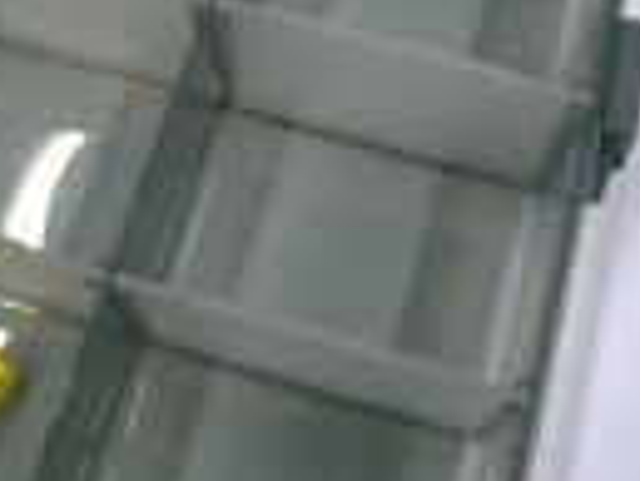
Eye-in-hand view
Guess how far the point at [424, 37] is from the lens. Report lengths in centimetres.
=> Looks like 22.0 cm.
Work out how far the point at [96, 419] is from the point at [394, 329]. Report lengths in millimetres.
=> ~56 mm
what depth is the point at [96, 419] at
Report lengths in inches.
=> I'd estimate 7.5 in.
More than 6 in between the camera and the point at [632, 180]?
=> Yes
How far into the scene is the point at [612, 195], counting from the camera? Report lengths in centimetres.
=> The camera is 21.4 cm from the point at [612, 195].
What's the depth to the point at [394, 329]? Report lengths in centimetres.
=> 20.2 cm from the camera.
